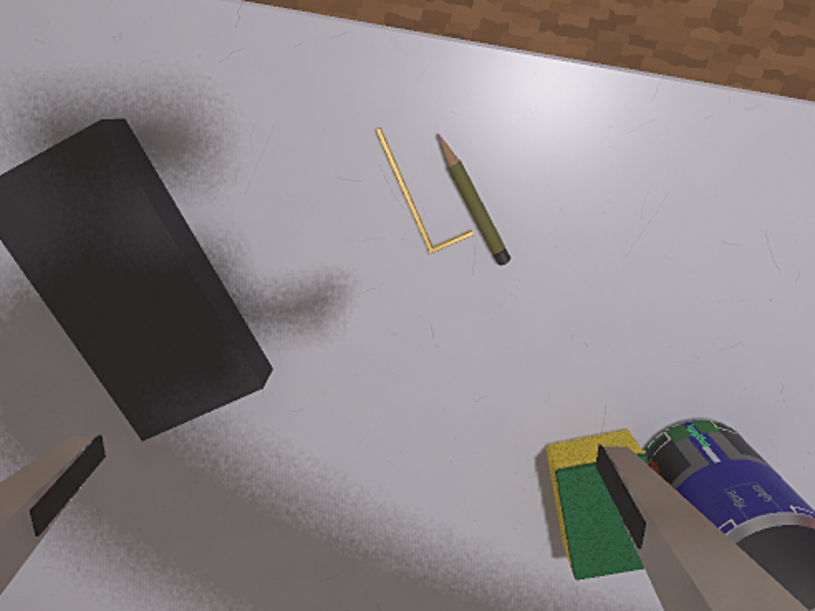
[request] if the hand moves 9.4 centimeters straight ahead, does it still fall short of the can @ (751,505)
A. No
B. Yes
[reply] B
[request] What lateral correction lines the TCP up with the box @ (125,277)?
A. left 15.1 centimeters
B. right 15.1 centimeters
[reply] A
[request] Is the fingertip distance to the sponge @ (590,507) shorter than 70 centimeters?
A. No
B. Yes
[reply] B
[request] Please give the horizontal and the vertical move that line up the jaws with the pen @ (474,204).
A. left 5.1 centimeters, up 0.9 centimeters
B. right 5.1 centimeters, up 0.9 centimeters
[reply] B
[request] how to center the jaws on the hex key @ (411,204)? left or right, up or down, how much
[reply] Right 1.5 centimeters, up 0.8 centimeters.
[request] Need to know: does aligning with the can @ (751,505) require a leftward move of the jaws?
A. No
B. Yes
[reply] A
